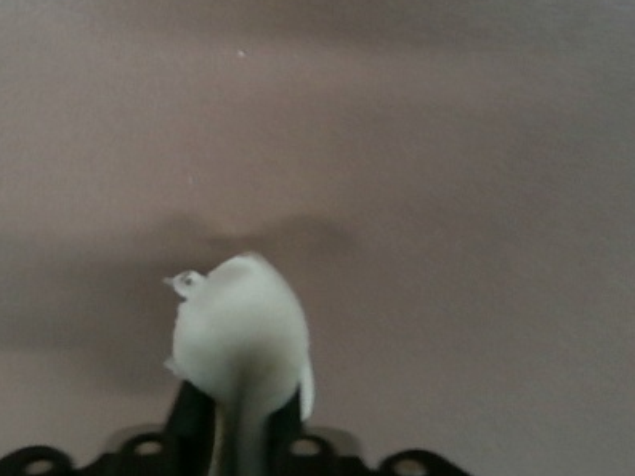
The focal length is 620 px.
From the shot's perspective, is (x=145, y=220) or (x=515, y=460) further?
(x=515, y=460)

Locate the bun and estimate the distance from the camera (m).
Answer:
[238, 353], 0.142 m

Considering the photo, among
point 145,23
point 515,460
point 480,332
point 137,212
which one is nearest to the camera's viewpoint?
point 145,23

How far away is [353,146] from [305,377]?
0.214 ft

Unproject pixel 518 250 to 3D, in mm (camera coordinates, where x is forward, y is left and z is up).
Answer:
(176, -55, -3)

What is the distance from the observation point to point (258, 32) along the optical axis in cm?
14.0

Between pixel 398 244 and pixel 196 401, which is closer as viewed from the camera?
pixel 196 401

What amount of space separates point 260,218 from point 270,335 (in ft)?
0.107

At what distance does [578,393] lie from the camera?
20.3cm

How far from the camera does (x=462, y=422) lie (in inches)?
7.98

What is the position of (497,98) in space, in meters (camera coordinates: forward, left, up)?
(0.155, -0.045, 0.035)

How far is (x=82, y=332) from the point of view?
0.171 meters

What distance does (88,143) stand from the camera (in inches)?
5.77

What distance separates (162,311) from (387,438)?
0.083 m

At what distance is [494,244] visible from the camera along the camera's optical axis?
0.174 meters

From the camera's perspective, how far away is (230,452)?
0.142 meters

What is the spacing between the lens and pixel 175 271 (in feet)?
0.543
